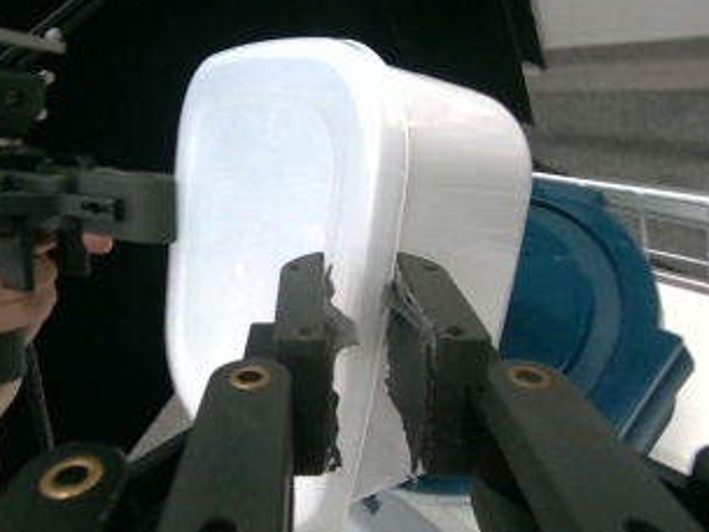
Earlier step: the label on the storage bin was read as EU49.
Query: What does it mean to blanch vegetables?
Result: Boil briefly, then cool in ice water.
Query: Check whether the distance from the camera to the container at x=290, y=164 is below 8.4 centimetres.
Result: No
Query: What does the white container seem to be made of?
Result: It seems to be made of plastic.
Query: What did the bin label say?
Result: The bin label said EU49.
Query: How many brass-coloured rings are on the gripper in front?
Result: There are three brass-coloured rings.
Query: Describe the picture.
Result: A dark gripper with worn jaw pads is at a white lidded container, with a blue round-edged item and a white wire rack behind it and part of a hand at the left.
